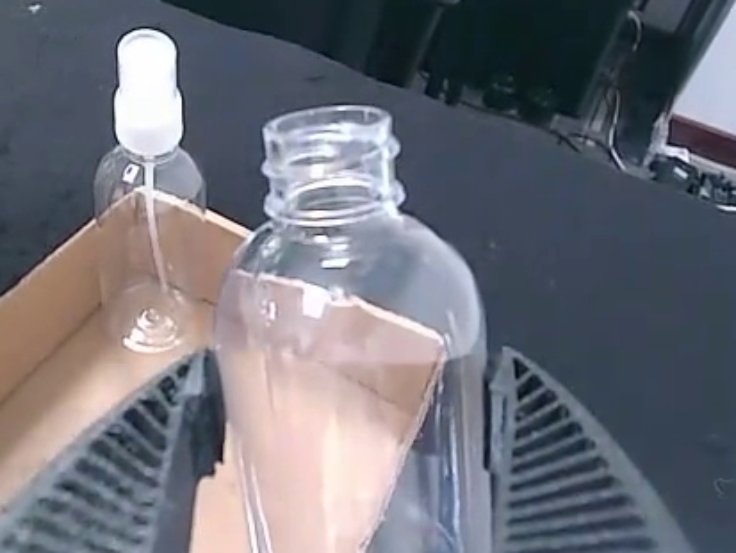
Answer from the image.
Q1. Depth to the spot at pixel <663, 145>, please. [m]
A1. Approximately 1.589 m.

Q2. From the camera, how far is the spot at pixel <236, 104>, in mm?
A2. It's 433 mm away.

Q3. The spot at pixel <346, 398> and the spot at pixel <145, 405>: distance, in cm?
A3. Around 2.9 cm.

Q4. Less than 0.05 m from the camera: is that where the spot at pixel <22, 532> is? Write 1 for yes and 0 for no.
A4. 0

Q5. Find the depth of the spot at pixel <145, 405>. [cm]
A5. I'd estimate 11.5 cm.

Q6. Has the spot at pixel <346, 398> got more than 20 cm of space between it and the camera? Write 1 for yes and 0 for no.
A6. 0

